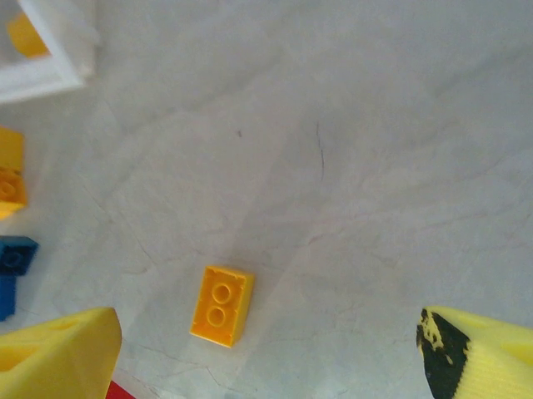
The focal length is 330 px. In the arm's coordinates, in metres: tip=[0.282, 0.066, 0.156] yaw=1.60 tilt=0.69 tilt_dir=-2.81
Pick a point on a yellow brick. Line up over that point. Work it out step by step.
Yellow brick: pixel (222, 305)
Going straight down, the gripper lands at: (316, 289)
Offset right in the image: about -0.062 m
Offset up in the image: about -0.010 m
Image right, in the arm's axes = (cos(yaw), sin(yaw)) = (cos(1.60), sin(1.60)) = (-0.029, 1.000)
Image up, in the arm's axes = (-sin(yaw), cos(yaw)) = (-1.000, -0.029)
Move = offset right * image right + offset up * image up = -0.062 * (-0.029, 1.000) + (-0.010) * (-1.000, -0.029) = (0.012, -0.062) m
Target = tip + move = (0.282, 0.066) + (0.012, -0.062) = (0.294, 0.004) m
Distance to move = sqrt(0.012^2 + (-0.062)^2) = 0.063 m
Already lined up (within 0.02 m)? 0.063 >= 0.02, so no
